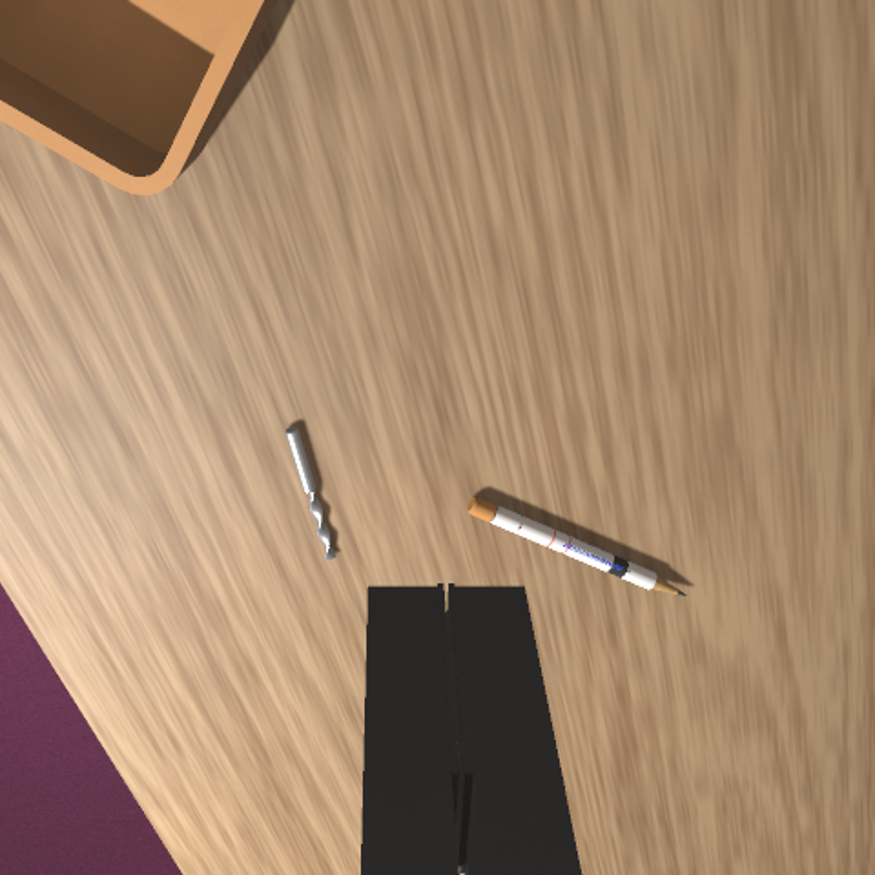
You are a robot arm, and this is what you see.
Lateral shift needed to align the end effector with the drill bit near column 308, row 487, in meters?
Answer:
left: 0.045 m
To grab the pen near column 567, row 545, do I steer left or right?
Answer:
right
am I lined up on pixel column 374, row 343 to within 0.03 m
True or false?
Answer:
false
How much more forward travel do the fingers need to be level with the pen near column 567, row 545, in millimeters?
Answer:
207 mm
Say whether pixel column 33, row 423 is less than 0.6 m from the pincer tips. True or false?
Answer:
true
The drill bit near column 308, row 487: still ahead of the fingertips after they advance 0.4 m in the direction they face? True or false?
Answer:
false
